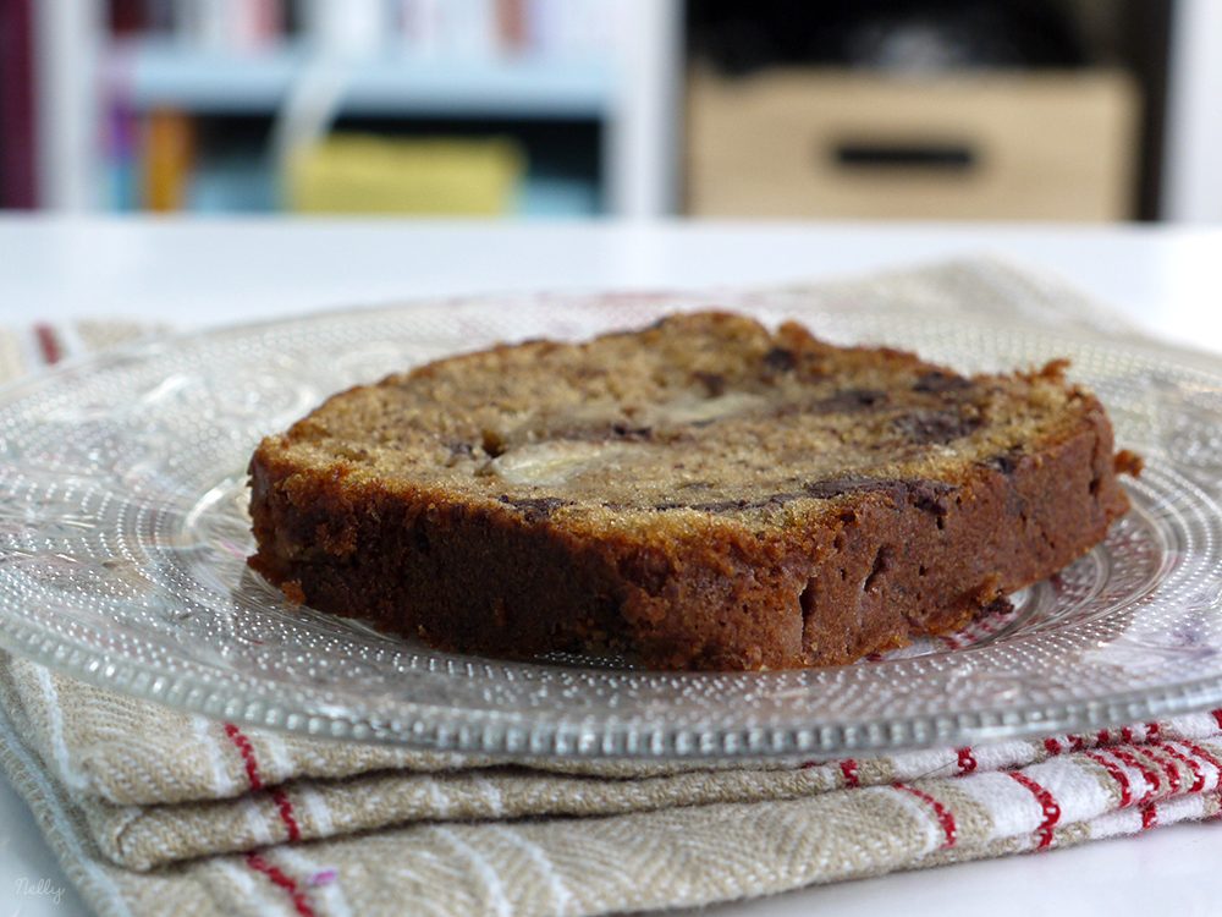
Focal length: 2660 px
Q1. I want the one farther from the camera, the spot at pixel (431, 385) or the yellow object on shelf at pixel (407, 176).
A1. the yellow object on shelf at pixel (407, 176)

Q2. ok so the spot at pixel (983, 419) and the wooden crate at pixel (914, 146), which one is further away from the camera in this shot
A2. the wooden crate at pixel (914, 146)

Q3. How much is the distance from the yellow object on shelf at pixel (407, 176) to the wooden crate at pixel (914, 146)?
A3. about 43.0 cm

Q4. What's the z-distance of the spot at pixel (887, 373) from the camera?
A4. about 105.2 cm

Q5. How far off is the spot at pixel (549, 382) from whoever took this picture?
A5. about 105.5 cm

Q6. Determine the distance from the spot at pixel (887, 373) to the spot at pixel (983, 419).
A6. about 4.9 cm

